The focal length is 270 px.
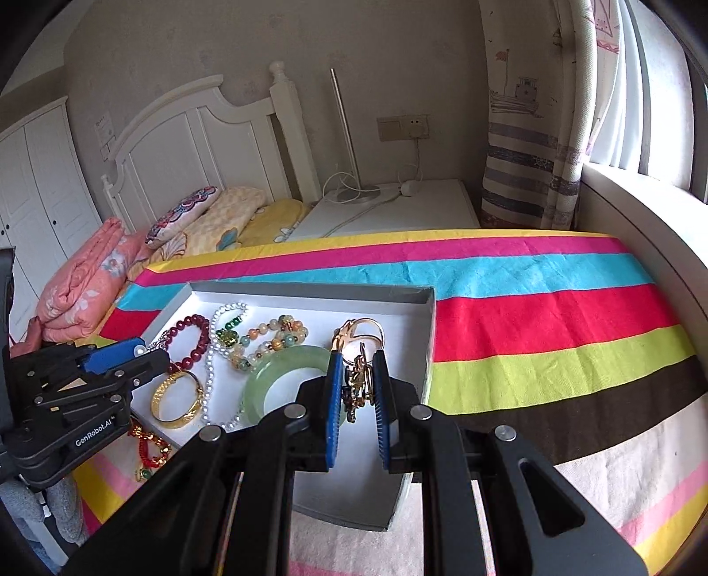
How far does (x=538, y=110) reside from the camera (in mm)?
402

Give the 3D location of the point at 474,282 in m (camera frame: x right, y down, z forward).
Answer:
(0.113, -0.010, 0.243)

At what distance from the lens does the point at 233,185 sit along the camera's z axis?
40.51 inches

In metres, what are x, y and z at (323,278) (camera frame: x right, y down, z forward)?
(-0.035, -0.016, 0.297)

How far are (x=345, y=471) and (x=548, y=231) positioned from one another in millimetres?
353

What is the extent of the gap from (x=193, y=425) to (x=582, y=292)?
372 mm

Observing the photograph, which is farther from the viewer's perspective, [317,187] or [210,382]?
[317,187]

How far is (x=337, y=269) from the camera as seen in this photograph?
30.5 centimetres

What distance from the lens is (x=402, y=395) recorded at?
3.48 inches

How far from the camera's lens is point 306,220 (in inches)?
31.87

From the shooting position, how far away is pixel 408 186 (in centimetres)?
78.6

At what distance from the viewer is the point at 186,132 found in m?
0.883

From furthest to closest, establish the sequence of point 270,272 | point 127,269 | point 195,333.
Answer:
point 127,269 > point 270,272 > point 195,333

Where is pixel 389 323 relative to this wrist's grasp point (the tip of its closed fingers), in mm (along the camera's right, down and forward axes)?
(27, -12, 92)

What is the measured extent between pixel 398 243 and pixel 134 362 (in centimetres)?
29.4

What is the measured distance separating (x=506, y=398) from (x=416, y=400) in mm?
108

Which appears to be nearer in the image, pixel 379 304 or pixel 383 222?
pixel 379 304

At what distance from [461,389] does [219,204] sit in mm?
1021

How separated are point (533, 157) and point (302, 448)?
0.689 meters

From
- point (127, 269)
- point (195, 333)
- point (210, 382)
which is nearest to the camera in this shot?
point (210, 382)

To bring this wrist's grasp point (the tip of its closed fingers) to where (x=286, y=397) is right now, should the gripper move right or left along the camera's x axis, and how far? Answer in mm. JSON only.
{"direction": "left", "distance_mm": 52}

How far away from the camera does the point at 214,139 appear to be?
896mm

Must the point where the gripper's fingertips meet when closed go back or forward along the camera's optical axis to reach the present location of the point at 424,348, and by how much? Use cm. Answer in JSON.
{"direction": "forward", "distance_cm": 6.3}

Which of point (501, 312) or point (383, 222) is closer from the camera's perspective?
point (501, 312)

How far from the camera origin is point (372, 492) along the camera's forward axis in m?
0.125

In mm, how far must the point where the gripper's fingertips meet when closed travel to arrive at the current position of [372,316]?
104

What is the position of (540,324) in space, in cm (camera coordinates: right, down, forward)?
(15.3, 2.6, 18.8)
